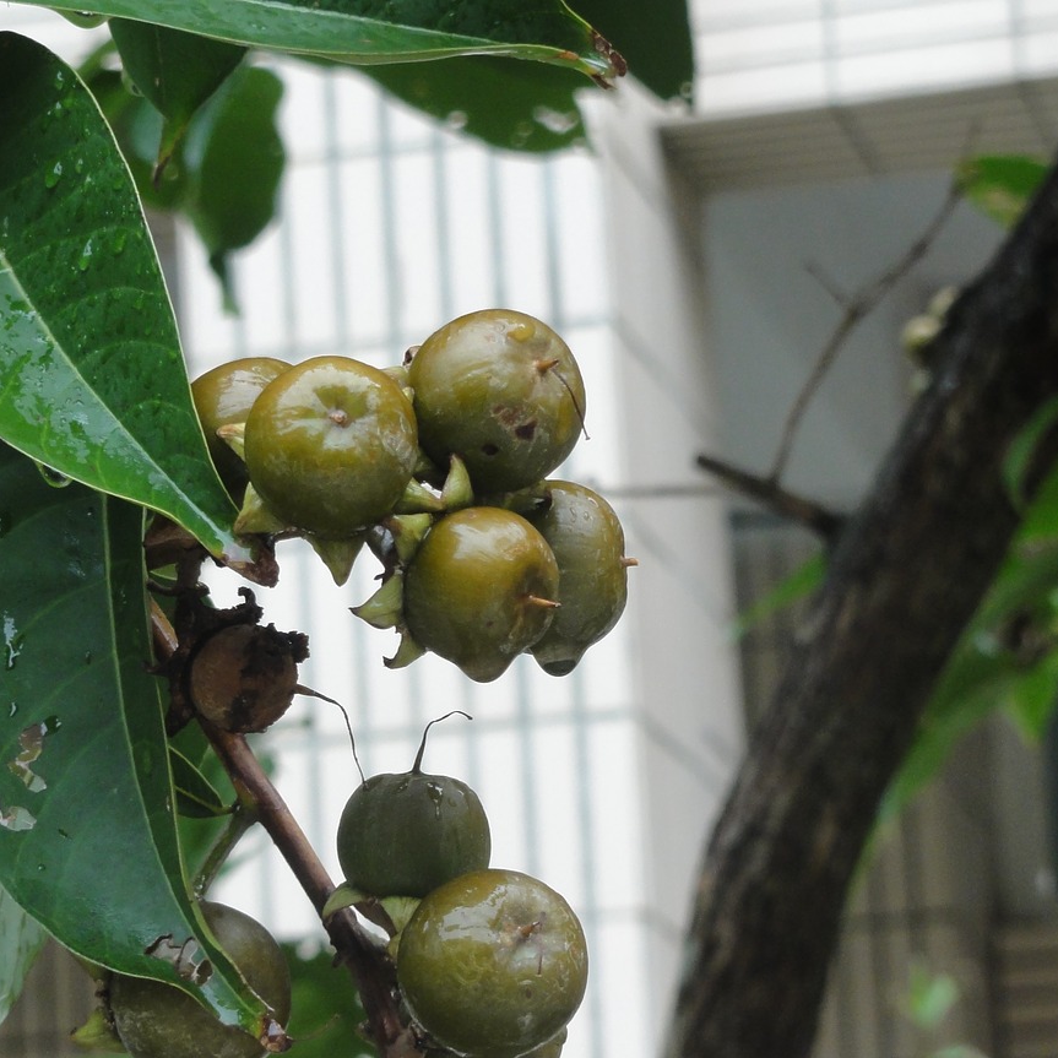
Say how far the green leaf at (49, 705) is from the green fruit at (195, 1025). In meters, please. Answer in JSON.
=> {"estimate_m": 0.046}
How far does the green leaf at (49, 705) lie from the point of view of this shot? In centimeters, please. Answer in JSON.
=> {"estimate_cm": 37.3}
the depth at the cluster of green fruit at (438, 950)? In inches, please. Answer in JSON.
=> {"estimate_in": 14.8}
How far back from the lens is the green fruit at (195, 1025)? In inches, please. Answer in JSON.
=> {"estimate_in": 15.1}
